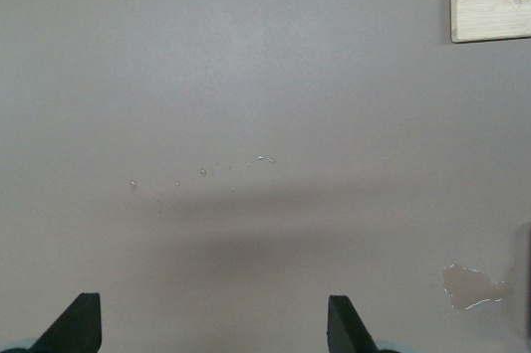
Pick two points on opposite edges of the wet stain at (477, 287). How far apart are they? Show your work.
Physical size ≈ 9.4 cm
Opposite edges: (444, 287), (510, 287)
Size in the image = 510 - 444 = 66 px
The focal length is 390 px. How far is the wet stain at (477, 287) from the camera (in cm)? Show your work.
Depth = focal length × physical size / size in the image = 390 × 9.4 / 66 = 55.5 cm
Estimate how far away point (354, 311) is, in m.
0.134
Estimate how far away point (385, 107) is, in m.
0.527
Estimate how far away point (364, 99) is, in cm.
52.7
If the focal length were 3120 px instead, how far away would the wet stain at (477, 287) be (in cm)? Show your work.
Depth = focal length × physical size / size in the image = 3120 × 9.4 / 66 = 444.4 cm
